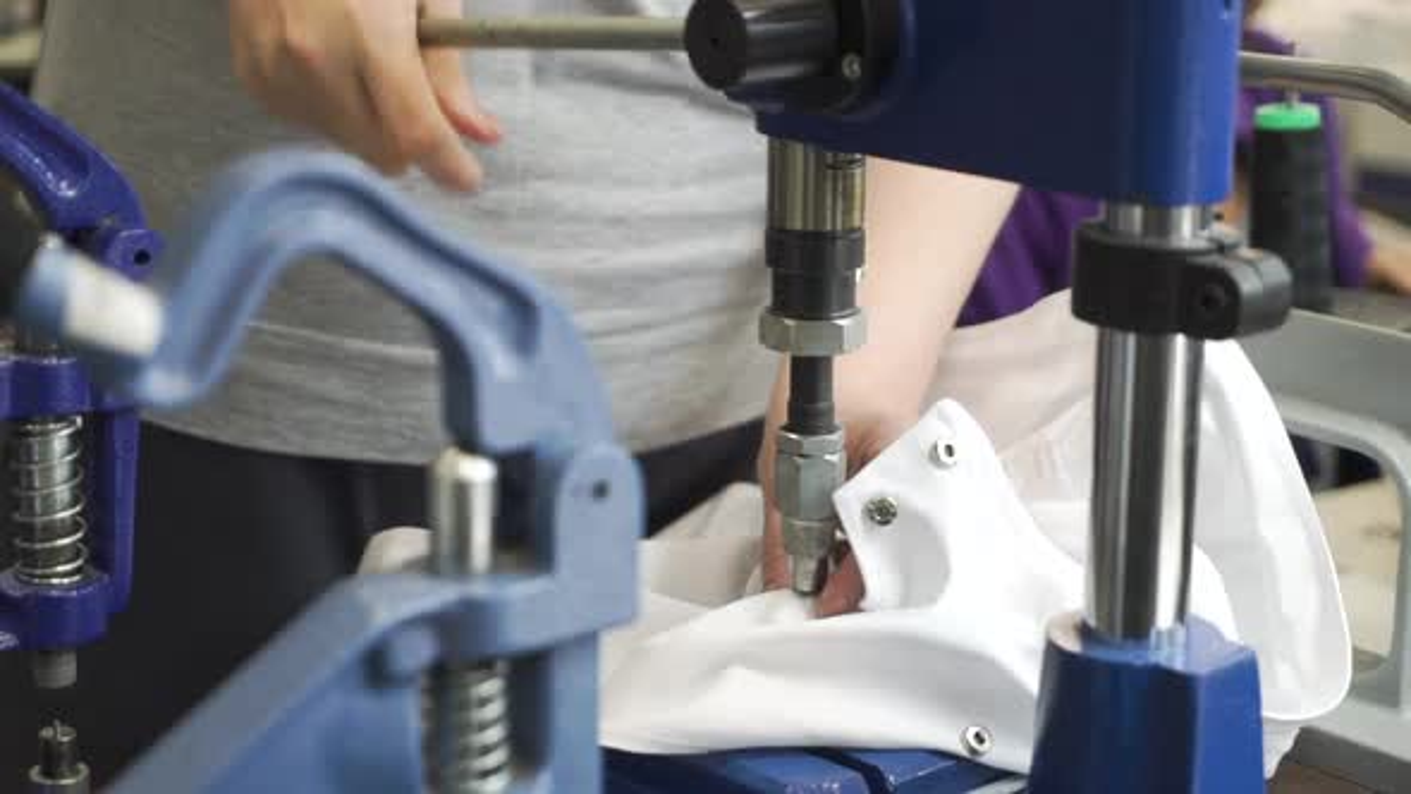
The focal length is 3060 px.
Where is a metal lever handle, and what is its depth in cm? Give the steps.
Location: (362, 233)
Opposite edges: (41, 257), (587, 352)
Apparent span = √((587 - 41)² + (352 - 257)²) = 554 px
Actual span ≈ 14.4 cm
Distance from the camera = focal length · actual span / apparent span = 3060 · 14.4 / 554 = 79.5 cm
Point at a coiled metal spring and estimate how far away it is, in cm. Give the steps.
Location: (49, 501)
Opposite edges: (46, 419), (51, 584)
Apparent span = √((51 - 46)² + (584 - 419)²) = 165 px
Actual span ≈ 5.9 cm
Distance from the camera = focal length · actual span / apparent span = 3060 · 5.9 / 165 = 109.4 cm
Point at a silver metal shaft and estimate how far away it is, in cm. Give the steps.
Location: (809, 350)
Opposite edges: (804, 594), (814, 149)
Apparent span = √((814 - 804)² + (594 - 149)²) = 445 px
Actual span ≈ 15.8 cm
Distance from the camera = focal length · actual span / apparent span = 3060 · 15.8 / 445 = 108.6 cm
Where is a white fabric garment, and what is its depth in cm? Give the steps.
Location: (964, 570)
Opposite edges: (369, 563), (1309, 498)
Apparent span = √((1309 - 369)² + (563 - 498)²) = 942 px
Actual span ≈ 34.6 cm
Distance from the camera = focal length · actual span / apparent span = 3060 · 34.6 / 942 = 112.4 cm
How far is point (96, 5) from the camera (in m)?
1.364
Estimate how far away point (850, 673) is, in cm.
107.9
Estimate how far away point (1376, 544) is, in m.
1.424
